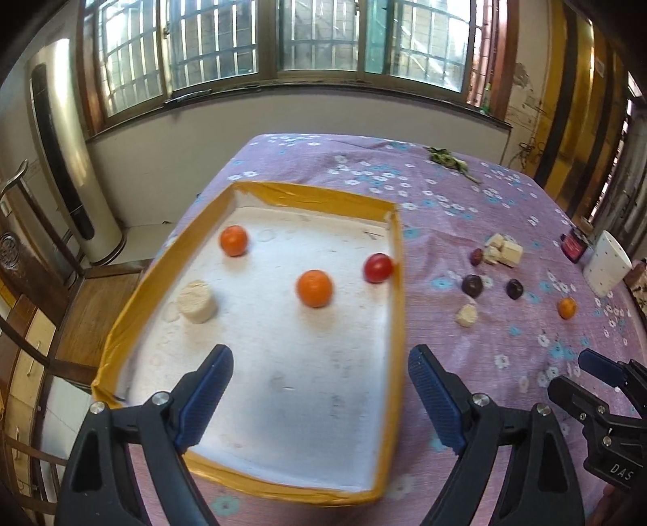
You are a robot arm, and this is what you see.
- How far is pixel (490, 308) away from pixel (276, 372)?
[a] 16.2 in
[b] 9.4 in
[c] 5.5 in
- b
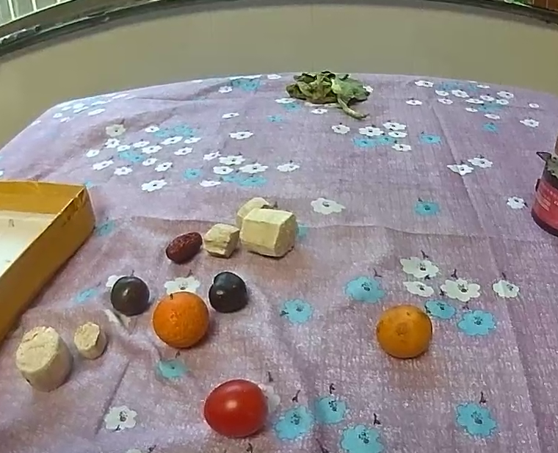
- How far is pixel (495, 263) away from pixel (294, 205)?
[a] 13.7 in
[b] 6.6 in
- b
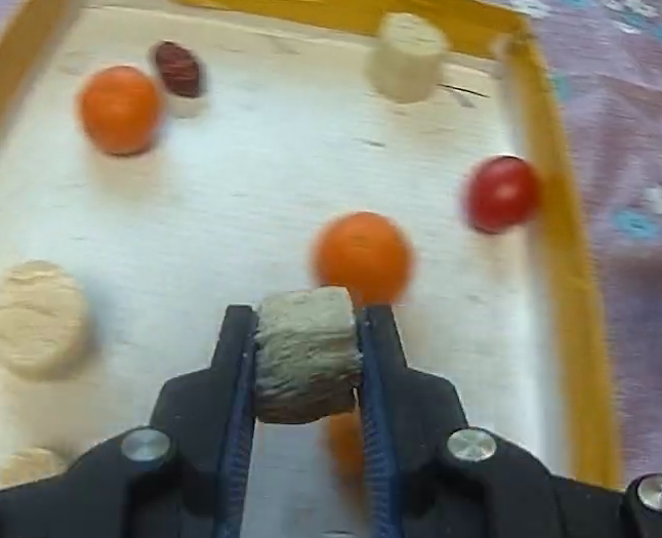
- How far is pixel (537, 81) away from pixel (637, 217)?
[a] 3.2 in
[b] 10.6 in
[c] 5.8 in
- a
